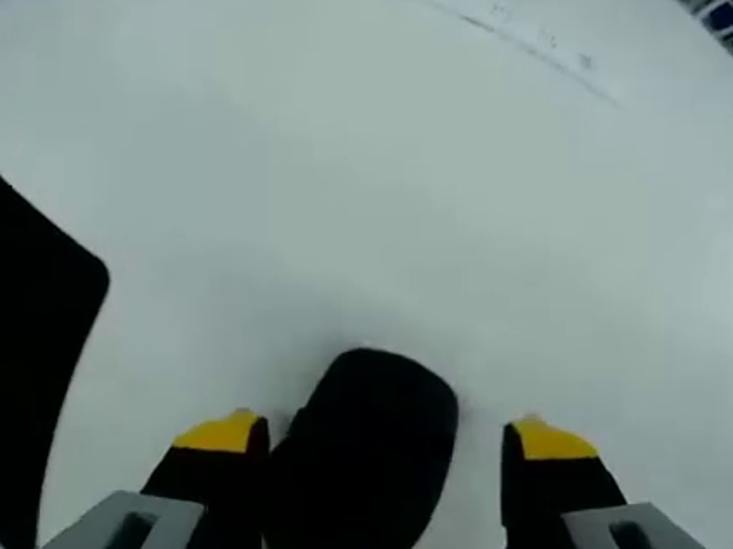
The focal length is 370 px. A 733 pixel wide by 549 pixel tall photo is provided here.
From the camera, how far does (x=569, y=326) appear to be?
165 millimetres

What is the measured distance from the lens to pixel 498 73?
0.668 ft

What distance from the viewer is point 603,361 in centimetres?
16.3

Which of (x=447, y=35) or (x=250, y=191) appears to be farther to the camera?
(x=447, y=35)

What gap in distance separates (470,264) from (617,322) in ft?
0.319

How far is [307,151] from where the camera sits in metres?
0.170

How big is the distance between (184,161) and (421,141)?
122mm

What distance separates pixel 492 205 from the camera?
176 millimetres

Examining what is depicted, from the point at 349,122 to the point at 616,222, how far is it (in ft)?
0.556

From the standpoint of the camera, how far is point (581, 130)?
202mm

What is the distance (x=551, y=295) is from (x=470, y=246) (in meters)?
0.050

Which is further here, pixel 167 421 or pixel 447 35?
pixel 447 35

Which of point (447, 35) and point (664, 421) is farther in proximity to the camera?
point (447, 35)

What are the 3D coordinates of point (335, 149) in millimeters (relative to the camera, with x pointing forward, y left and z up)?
(173, 16, 61)

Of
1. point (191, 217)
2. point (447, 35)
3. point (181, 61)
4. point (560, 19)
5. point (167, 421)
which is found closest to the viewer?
point (167, 421)

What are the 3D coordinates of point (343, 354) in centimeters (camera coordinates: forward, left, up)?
(14.0, 0.9, -3.1)

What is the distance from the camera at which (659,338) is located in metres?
0.171

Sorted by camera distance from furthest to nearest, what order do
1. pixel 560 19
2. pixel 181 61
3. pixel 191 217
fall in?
pixel 560 19, pixel 181 61, pixel 191 217

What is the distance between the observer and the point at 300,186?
0.543 ft

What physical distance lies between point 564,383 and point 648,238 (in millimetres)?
121

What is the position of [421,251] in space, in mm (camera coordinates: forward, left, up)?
(165, -25, 10)

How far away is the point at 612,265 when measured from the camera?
178mm

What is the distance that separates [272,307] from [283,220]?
39mm
